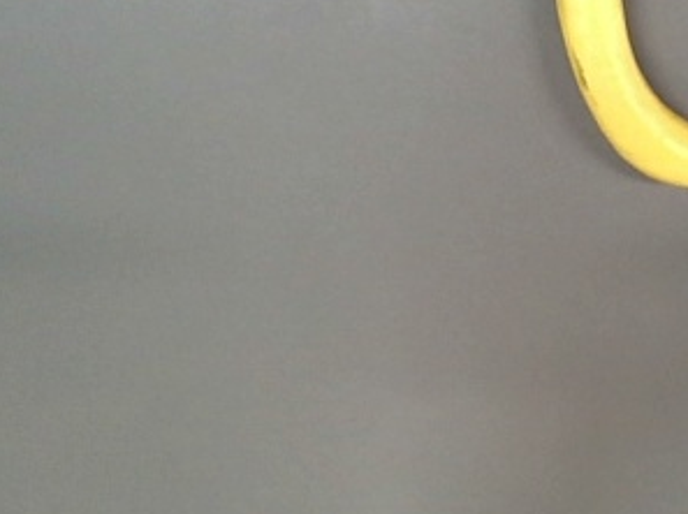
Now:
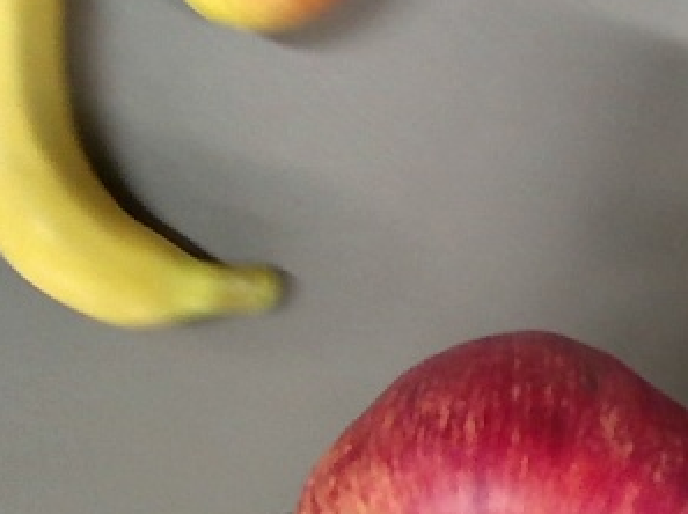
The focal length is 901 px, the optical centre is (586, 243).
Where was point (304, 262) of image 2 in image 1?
out of view
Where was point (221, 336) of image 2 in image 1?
out of view
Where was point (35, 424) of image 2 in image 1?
[637, 273]
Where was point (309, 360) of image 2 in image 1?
out of view
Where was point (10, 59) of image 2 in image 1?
[621, 39]
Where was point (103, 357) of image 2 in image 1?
[672, 219]
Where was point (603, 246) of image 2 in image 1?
out of view
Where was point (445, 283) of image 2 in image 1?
out of view
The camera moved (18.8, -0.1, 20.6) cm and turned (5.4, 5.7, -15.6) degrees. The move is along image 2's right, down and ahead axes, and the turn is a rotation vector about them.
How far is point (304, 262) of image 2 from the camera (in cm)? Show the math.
Match in image 1: out of view, so can't triangulate
Depth ≈ 35.4 cm
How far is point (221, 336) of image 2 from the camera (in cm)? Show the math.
Match in image 1: out of view, so can't triangulate
Depth ≈ 35.9 cm
